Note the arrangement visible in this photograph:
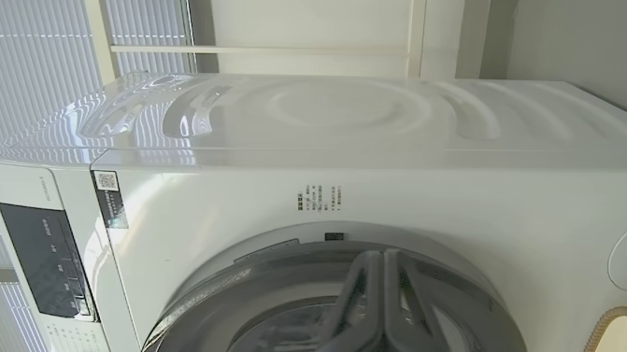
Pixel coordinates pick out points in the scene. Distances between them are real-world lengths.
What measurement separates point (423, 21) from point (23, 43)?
1030mm

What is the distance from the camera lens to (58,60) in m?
1.29

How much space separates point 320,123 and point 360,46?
2.400 ft

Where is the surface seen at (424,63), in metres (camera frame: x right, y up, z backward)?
(0.299, 0.300, -1.216)

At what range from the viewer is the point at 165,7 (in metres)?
1.19

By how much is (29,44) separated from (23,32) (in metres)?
0.03

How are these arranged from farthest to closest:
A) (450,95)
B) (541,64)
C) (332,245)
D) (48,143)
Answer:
(541,64) > (450,95) > (48,143) > (332,245)

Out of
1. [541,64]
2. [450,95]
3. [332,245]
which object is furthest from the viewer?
[541,64]

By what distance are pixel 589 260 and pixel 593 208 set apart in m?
0.07

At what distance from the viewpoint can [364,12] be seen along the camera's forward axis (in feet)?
3.80

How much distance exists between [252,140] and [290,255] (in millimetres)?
133

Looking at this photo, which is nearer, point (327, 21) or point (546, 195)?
point (546, 195)

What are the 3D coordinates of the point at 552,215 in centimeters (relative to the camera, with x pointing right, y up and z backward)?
(24.7, -4.0, -44.9)

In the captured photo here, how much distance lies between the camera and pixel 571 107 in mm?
558

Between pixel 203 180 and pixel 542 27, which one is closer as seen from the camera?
pixel 203 180

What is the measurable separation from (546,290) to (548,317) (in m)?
0.04

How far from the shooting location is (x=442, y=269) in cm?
42.3

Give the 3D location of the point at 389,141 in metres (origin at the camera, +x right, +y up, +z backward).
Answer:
(0.081, 0.036, -0.482)

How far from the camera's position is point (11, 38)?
127.0 centimetres

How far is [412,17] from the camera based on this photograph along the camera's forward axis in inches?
43.41

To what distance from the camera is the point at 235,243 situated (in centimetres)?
47.7

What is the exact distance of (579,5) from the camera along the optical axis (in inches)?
30.45

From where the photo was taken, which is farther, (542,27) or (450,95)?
(542,27)
